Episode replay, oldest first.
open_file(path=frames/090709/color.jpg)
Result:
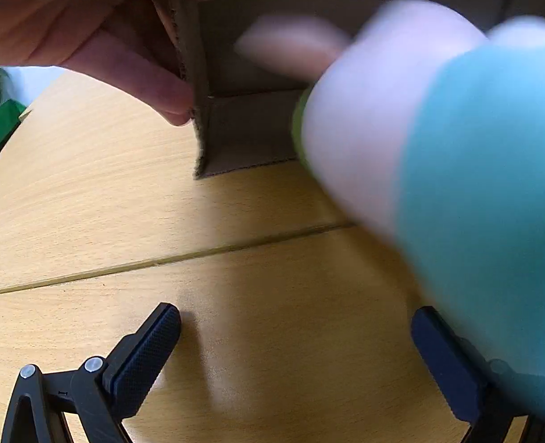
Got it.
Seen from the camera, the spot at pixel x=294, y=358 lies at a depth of 98 mm.
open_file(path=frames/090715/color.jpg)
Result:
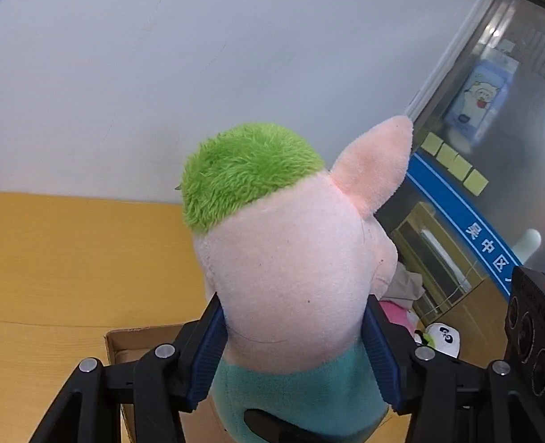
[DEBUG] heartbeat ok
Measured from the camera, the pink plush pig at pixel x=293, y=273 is 90 mm away.
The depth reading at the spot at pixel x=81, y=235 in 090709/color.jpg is 137 mm.
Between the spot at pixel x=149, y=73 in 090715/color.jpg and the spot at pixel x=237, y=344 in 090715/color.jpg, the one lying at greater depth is the spot at pixel x=149, y=73 in 090715/color.jpg.
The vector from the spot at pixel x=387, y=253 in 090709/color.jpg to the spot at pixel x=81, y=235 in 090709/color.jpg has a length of 172 mm.
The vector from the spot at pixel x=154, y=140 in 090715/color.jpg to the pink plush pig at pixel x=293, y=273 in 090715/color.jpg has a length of 663 mm.
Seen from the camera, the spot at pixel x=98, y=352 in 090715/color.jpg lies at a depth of 417 mm.
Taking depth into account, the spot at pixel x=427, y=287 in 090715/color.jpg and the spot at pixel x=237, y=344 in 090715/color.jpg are 1033 mm apart.
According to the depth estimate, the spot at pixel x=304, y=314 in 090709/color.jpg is 109 mm from the camera.
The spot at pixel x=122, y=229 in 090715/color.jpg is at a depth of 667 mm.
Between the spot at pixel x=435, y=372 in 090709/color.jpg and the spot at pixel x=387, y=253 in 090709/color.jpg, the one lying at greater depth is the spot at pixel x=387, y=253 in 090709/color.jpg.
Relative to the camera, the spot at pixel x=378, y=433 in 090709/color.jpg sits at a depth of 77 mm.
